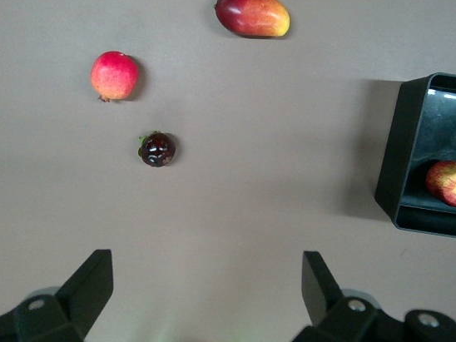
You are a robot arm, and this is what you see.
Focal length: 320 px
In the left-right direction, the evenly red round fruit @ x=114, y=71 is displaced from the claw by 17 centimeters left.
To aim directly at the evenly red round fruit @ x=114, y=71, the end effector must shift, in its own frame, up.
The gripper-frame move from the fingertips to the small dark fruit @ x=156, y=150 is 11 centimeters left, 2 centimeters up and 39 centimeters forward.
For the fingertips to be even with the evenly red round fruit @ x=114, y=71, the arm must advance 37 centimeters.
